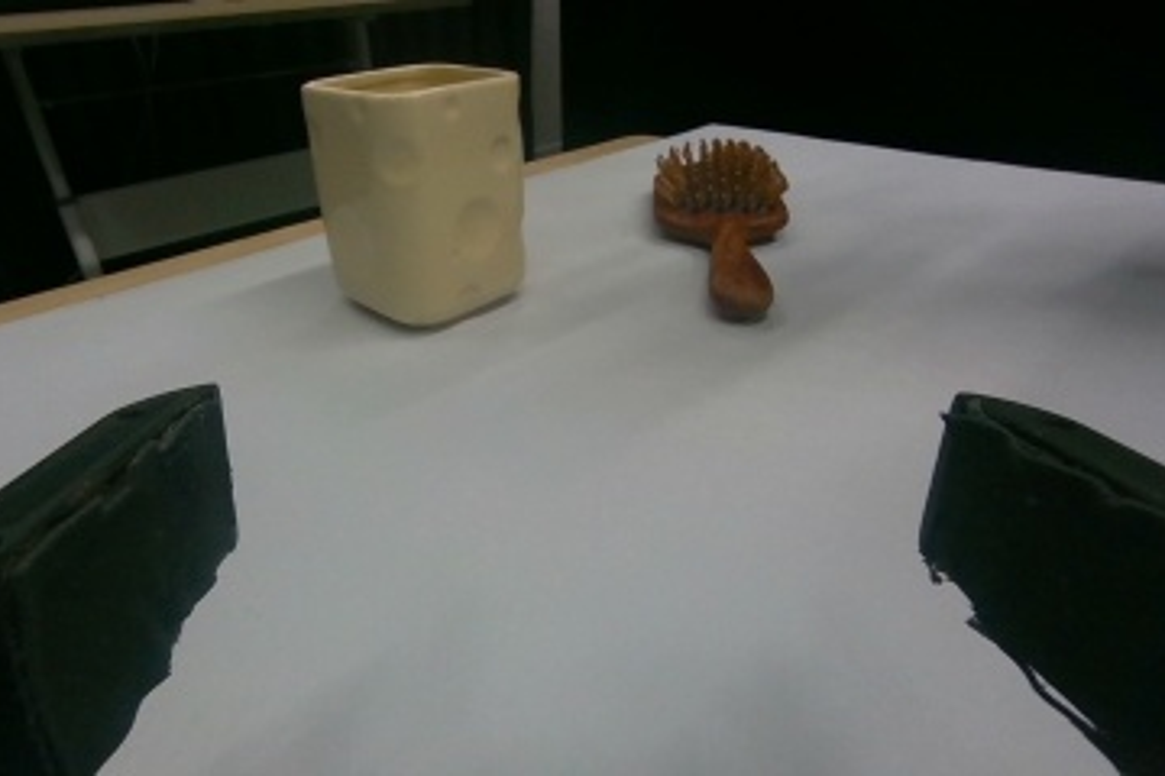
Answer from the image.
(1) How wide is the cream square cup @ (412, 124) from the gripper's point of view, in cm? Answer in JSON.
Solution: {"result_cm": 9.7}
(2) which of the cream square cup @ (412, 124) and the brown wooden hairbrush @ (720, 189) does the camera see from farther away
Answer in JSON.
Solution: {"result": "brown wooden hairbrush"}
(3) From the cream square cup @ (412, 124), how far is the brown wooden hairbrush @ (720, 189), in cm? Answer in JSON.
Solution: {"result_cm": 23.3}
